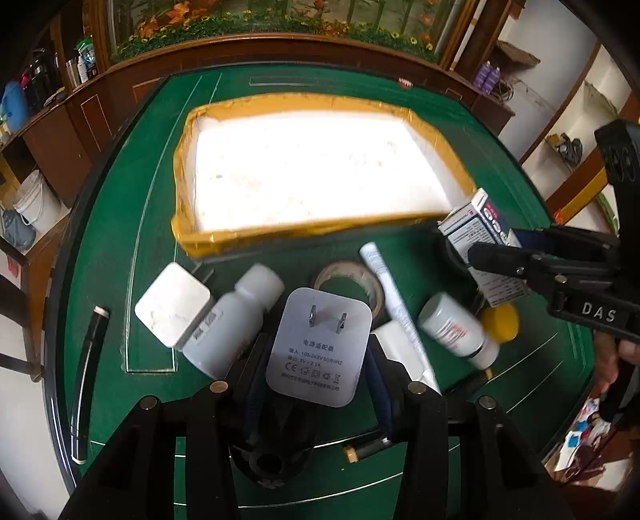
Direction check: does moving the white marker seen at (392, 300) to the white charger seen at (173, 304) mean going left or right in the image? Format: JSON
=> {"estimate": "left"}
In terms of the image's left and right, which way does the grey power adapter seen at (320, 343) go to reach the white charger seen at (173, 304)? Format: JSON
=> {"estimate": "left"}
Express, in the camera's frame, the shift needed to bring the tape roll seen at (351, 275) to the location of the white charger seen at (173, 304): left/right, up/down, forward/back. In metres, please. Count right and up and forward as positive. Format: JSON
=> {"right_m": -0.121, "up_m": -0.018, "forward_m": -0.047}
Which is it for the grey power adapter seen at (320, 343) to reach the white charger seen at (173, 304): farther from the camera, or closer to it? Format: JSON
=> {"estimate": "farther"}
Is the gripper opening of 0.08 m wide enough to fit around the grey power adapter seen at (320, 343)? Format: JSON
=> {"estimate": true}
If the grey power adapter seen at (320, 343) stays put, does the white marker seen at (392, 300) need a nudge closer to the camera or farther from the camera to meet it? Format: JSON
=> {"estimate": "closer"}
